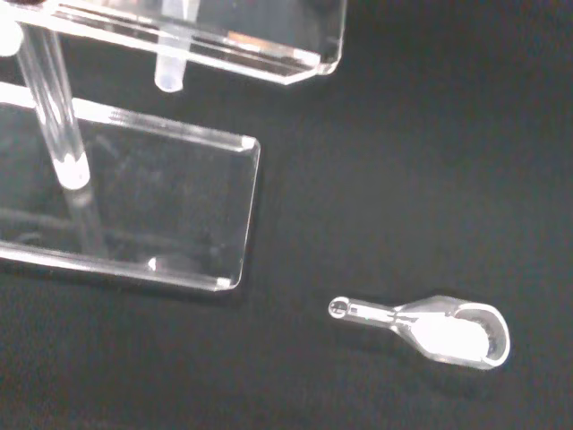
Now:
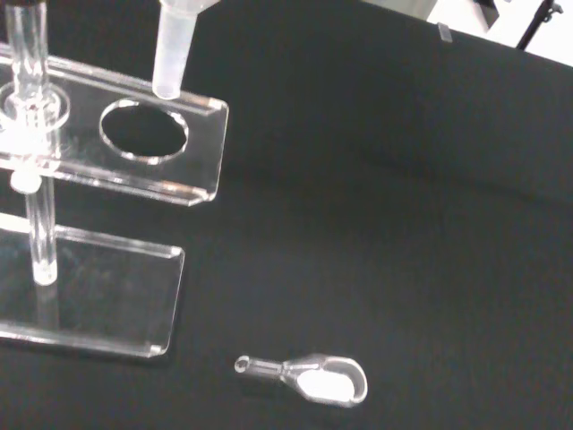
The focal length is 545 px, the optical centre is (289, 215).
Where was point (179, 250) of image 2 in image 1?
[252, 141]
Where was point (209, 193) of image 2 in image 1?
[324, 63]
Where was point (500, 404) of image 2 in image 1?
out of view
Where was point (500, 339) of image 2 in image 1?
out of view
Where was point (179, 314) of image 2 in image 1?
[254, 233]
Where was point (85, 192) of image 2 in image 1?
[126, 56]
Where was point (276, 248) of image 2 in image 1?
[384, 142]
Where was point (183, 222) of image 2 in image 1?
[258, 102]
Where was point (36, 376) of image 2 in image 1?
[66, 315]
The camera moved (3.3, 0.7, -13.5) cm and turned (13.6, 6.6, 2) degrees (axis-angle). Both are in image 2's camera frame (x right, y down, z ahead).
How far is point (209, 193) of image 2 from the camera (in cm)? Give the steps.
In image 1: (324, 63)
Lens distortion: small
With the camera's turn undone = (324, 63) rotated by (-13.6, -6.6, -2) degrees = (258, 196)
Parallax in x = 258 - 209 = 49 px
Pixels from centre = 258 - 289 = -31 px
Depth = (focal length × move right - pixels from centre × move ahead) / parallax = (545 × 3.3 - (-31) × (-13.5)) / 49 = (1798.5 - 418.5) / 49 = 1380 / 49 = 28.2 cm
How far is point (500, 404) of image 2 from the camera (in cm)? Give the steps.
In image 1: out of view, so can't triangulate
Depth ≈ 48.5 cm
